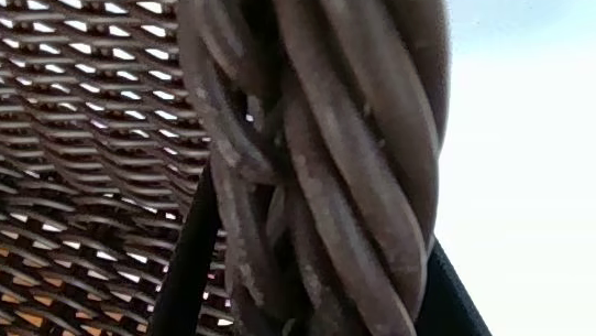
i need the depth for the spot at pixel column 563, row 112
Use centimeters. 32.1 cm
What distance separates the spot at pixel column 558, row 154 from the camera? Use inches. 13.1 in
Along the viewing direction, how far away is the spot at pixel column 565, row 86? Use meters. 0.313 m
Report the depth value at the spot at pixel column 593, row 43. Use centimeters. 30.2 cm
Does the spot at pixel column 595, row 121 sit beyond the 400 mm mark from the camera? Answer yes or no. No
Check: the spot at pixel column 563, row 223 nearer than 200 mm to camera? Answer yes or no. No
